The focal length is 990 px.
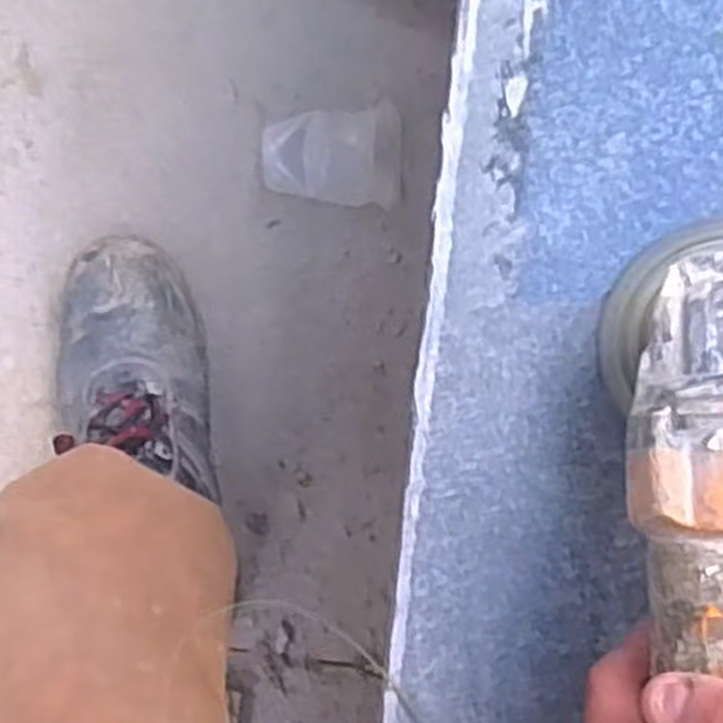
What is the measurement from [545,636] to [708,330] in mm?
140

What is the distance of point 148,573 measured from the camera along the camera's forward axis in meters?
0.47

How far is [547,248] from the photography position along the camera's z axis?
0.39 m

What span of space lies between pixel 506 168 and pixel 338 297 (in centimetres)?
38.4

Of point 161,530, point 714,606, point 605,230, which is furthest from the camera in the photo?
point 161,530

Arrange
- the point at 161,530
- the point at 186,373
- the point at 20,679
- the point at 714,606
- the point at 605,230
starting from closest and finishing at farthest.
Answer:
the point at 714,606 < the point at 20,679 < the point at 605,230 < the point at 161,530 < the point at 186,373

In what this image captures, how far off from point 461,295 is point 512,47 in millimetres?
98

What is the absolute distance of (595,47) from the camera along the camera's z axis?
389 mm

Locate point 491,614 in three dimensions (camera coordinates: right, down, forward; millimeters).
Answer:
(50, 98, 384)

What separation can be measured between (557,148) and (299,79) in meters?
0.43

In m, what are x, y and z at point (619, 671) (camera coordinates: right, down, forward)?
(0.083, 0.100, 0.318)

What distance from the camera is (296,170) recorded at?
0.73 m

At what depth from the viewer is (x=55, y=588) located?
1.330 feet

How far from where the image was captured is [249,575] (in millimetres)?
758

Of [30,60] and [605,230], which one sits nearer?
[605,230]

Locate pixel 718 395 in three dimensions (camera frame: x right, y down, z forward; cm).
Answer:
(10.3, 1.0, 29.1)

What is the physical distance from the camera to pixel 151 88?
0.78 meters

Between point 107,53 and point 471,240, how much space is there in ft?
1.64

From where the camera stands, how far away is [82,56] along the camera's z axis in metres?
0.78

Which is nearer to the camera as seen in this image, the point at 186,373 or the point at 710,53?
the point at 710,53

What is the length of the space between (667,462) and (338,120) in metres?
0.48

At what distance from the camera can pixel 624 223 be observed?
386 mm

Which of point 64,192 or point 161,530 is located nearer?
point 161,530
